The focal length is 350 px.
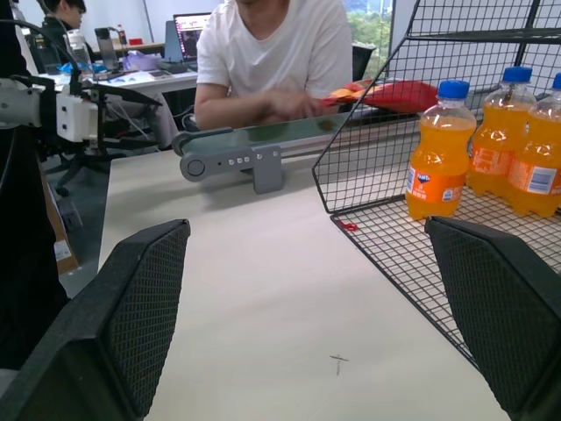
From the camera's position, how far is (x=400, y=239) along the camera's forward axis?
1.351ft

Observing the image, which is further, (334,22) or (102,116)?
(334,22)

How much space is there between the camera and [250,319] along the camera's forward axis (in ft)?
1.044

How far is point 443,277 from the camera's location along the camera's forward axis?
0.095m

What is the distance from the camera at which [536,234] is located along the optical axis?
40.1cm

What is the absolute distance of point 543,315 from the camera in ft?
0.198

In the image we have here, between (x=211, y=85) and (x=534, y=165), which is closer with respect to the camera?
(x=534, y=165)

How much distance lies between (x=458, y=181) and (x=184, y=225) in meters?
0.388

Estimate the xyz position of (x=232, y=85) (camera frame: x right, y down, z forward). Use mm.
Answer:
(-116, -334, 930)

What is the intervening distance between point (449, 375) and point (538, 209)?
0.290 metres

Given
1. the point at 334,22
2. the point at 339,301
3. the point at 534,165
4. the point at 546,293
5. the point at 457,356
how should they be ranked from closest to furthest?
the point at 546,293 < the point at 457,356 < the point at 339,301 < the point at 534,165 < the point at 334,22

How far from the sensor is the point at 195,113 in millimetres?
914

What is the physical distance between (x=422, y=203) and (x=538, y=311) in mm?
387

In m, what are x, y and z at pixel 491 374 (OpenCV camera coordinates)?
(0.047, 0.036, 0.075)

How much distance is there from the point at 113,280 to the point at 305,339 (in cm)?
25.4

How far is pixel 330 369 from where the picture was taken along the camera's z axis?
0.268 meters

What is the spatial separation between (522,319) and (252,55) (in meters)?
0.921

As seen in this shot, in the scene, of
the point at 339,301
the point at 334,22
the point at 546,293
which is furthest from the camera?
the point at 334,22

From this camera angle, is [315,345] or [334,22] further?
[334,22]

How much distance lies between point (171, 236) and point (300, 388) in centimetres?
21.5

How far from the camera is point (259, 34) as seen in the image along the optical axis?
34.00 inches

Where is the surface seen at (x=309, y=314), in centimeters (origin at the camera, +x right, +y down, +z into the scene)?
(3.1, 9.6, 31.9)

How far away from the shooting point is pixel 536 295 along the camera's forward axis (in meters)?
0.062
